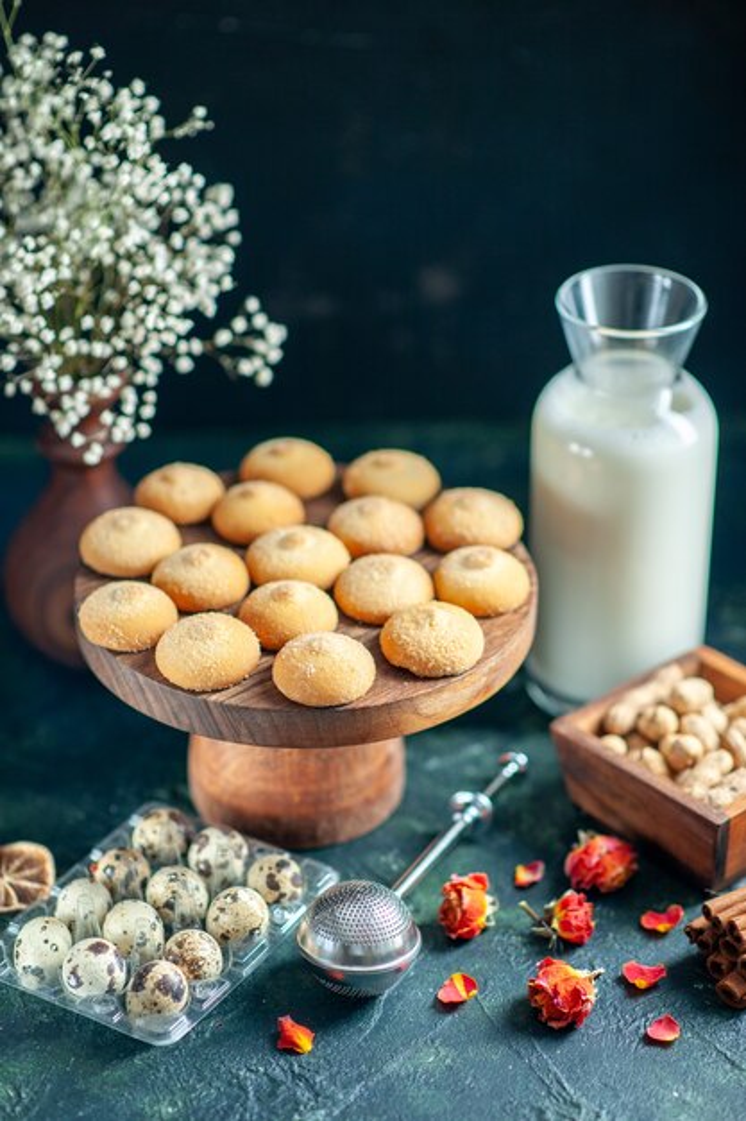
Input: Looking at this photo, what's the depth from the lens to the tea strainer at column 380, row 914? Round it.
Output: 110 cm
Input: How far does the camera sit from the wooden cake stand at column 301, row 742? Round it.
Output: 112 cm
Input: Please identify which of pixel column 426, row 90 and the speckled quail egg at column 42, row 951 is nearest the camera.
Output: the speckled quail egg at column 42, row 951
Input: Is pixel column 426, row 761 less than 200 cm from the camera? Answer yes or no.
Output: yes
